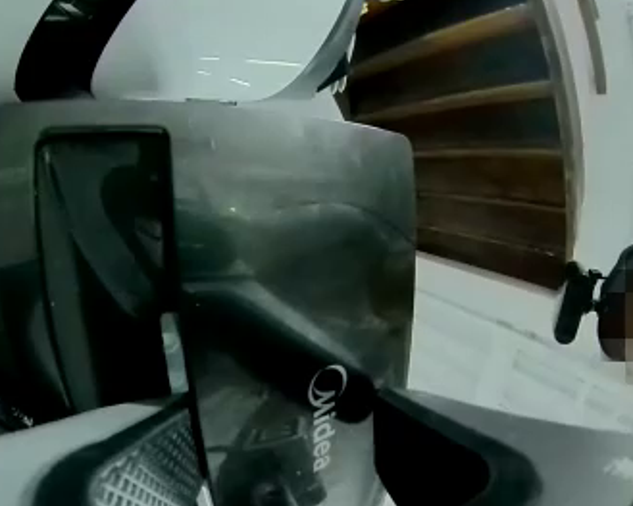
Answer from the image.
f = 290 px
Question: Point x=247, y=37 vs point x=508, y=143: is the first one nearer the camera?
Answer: yep

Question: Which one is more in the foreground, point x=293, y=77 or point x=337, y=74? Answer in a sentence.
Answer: Point x=293, y=77 is nearer the lens.

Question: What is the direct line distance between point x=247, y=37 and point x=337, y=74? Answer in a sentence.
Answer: My estimate is 28.9 cm.

